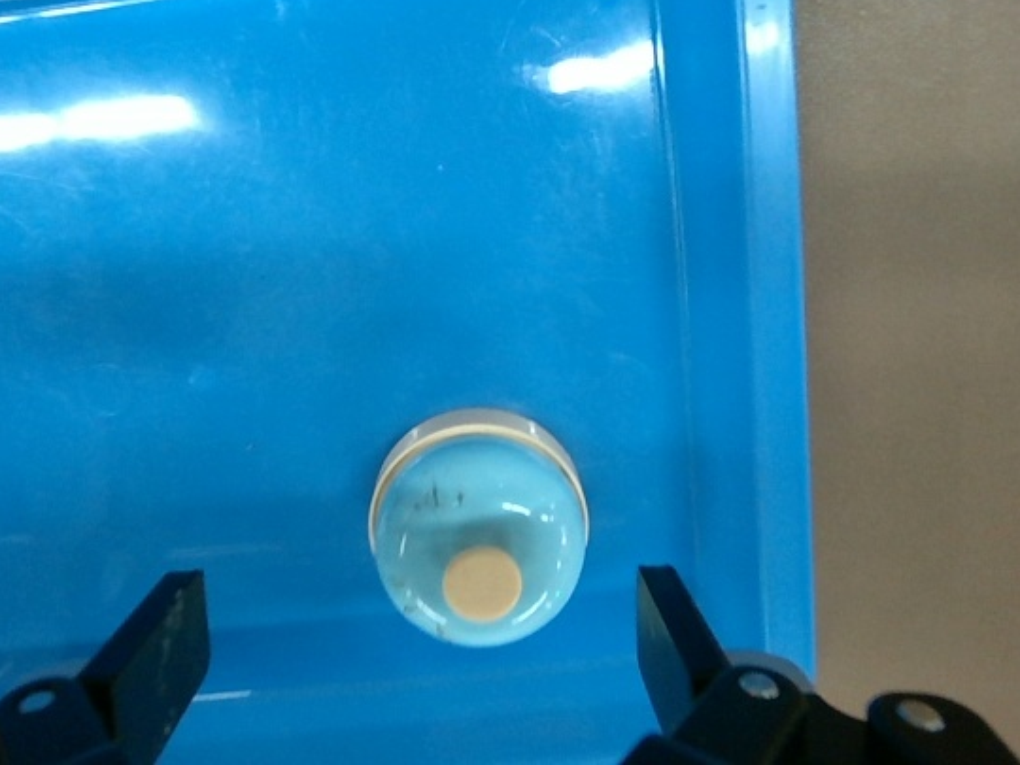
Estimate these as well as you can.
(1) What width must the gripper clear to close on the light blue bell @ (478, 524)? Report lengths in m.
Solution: ~0.061 m
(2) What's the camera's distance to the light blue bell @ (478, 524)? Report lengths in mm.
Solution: ~188 mm
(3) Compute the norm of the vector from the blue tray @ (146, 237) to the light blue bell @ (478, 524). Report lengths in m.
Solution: ~0.124 m
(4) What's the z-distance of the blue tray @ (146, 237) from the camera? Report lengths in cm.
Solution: ~21.0 cm
